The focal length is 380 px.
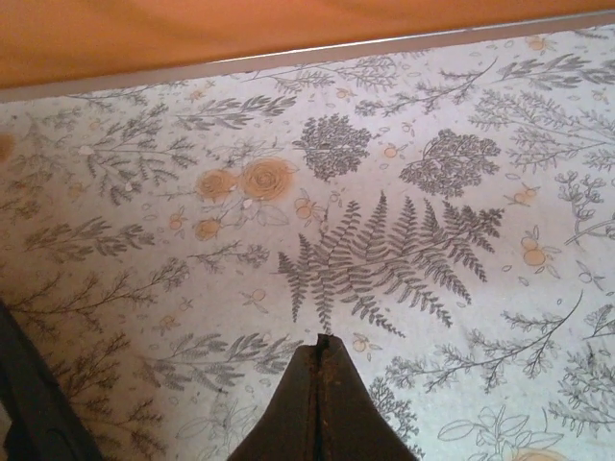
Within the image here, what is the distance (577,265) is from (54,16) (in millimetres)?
460

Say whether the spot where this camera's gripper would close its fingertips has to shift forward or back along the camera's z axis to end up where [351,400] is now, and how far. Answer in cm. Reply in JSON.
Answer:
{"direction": "back", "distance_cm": 3.4}

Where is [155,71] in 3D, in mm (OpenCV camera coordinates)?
(-151, -160, 366)

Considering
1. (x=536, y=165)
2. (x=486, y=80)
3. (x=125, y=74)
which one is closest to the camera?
(x=536, y=165)

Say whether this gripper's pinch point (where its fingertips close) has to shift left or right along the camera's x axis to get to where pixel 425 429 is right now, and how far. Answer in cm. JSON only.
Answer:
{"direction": "right", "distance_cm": 6.2}

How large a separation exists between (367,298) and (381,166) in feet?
0.331

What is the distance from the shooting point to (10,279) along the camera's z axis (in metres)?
0.277

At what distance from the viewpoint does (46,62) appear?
14.60 inches

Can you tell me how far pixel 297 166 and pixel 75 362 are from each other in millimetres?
204

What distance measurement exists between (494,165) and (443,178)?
0.038 meters

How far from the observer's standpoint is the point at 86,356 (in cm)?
24.4

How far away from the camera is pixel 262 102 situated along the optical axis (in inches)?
12.62

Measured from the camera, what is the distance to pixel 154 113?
0.331 m

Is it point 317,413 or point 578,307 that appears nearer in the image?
point 317,413

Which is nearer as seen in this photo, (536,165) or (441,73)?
(536,165)

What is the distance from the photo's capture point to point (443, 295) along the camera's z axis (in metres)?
0.233

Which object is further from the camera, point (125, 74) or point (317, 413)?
point (125, 74)

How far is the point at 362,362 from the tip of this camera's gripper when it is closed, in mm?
137

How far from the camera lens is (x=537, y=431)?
19.7 cm

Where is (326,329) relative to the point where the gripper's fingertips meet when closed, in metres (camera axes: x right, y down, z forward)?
(0.009, 0.028, 0.138)

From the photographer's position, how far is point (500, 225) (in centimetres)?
24.8

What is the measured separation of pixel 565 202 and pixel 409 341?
0.143m

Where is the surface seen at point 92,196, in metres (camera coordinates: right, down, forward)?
(-0.175, -0.031, 0.300)

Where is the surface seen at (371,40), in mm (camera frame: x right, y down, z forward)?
(58, -181, 348)

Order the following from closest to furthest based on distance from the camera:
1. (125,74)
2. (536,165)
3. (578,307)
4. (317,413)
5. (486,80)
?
(317,413) < (578,307) < (536,165) < (486,80) < (125,74)

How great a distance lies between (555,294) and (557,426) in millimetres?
74

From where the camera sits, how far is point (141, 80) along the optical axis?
356 millimetres
